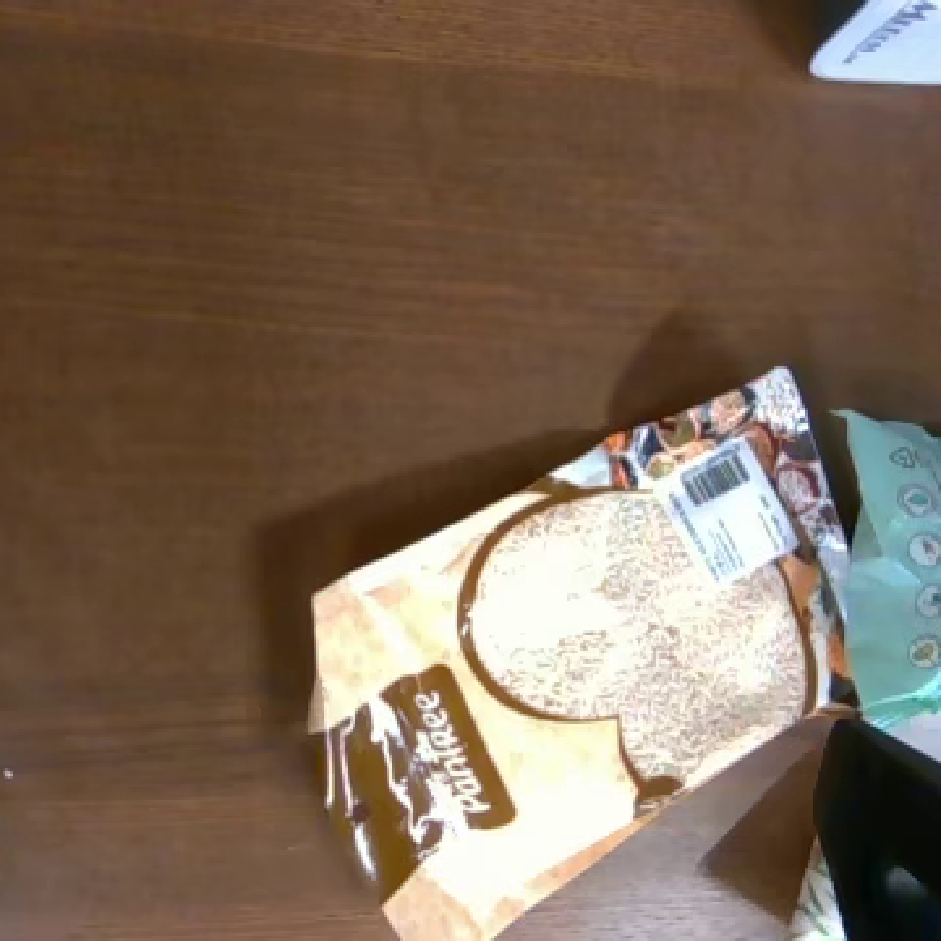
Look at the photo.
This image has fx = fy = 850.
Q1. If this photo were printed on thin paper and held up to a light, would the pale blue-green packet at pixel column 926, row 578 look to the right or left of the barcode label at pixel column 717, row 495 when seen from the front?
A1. right

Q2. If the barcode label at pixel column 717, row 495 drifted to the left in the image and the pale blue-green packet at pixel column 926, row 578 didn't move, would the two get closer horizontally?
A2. no

